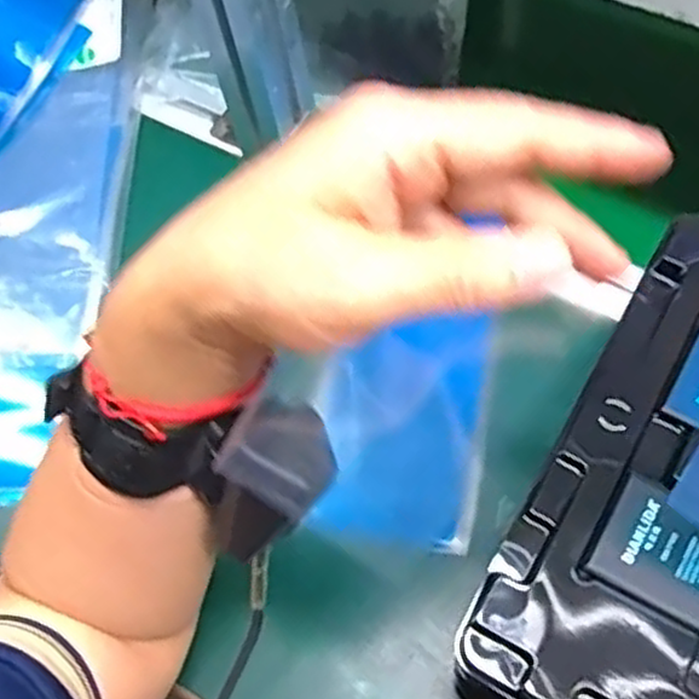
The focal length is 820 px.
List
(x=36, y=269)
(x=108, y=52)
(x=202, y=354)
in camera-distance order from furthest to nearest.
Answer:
(x=108, y=52), (x=36, y=269), (x=202, y=354)

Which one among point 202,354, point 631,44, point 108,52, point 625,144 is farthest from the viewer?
point 631,44

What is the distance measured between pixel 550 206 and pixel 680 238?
0.14 metres

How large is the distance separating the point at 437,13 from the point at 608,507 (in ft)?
1.31

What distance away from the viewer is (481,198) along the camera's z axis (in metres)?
0.24

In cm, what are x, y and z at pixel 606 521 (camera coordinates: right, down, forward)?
(9.7, 6.5, 30.4)

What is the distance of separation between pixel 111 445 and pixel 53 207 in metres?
0.30

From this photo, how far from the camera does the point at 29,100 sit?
58.8 cm

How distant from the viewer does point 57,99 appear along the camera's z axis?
59.2cm

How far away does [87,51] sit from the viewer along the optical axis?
0.60 meters

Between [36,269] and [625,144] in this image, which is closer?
[625,144]

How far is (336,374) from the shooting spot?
428 mm

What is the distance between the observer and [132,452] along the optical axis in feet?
0.93

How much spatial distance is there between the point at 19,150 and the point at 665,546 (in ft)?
1.57

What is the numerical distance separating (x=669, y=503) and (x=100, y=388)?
0.21m

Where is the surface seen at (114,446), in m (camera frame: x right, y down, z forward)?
(-0.080, 0.034, 0.283)

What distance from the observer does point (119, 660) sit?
35.2 centimetres

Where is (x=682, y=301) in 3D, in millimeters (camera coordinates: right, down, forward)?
(138, -19, 337)

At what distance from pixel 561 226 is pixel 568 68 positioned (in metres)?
0.65

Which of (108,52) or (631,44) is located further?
(631,44)

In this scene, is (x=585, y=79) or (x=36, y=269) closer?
(x=36, y=269)

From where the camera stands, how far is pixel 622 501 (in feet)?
1.01

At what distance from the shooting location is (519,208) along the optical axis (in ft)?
0.80
